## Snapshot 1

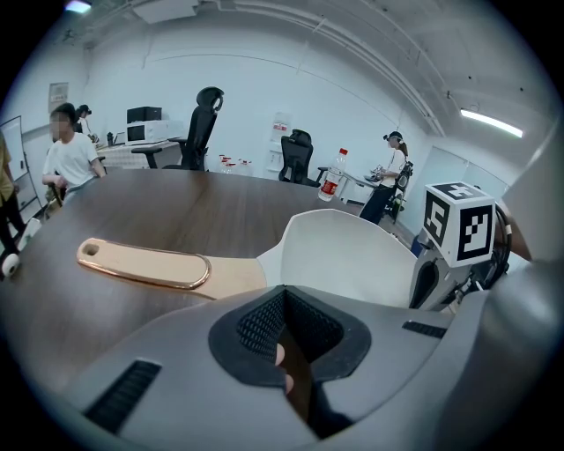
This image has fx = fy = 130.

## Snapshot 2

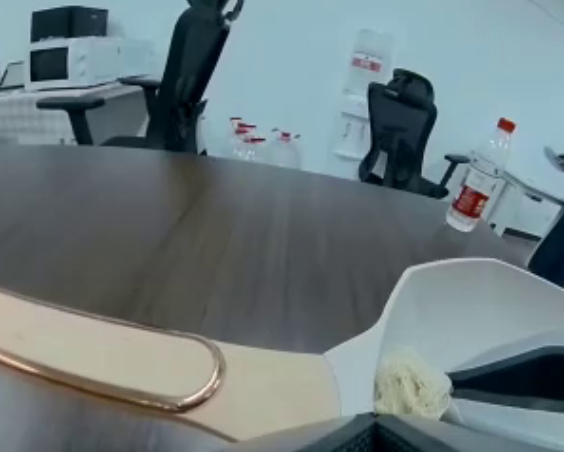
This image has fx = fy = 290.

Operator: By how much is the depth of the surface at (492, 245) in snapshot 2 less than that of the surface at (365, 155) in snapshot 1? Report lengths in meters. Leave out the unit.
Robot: 1.98
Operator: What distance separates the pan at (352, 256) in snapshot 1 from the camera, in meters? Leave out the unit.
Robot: 0.28
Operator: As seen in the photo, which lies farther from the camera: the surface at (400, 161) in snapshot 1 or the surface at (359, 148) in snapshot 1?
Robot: surface at (359, 148) in snapshot 1
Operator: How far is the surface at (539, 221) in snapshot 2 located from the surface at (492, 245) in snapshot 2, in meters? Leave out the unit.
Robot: 3.18
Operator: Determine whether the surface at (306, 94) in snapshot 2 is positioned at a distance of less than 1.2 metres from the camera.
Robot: No
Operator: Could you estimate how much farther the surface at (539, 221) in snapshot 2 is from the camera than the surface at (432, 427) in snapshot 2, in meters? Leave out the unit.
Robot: 2.37
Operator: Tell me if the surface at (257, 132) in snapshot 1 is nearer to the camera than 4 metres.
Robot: Yes
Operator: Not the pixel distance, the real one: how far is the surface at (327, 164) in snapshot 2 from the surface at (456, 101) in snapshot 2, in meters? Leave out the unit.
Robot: 1.21
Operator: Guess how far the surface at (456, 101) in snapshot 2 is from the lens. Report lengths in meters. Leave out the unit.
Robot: 2.05
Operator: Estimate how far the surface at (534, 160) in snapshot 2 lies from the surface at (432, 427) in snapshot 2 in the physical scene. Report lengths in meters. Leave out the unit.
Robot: 3.20
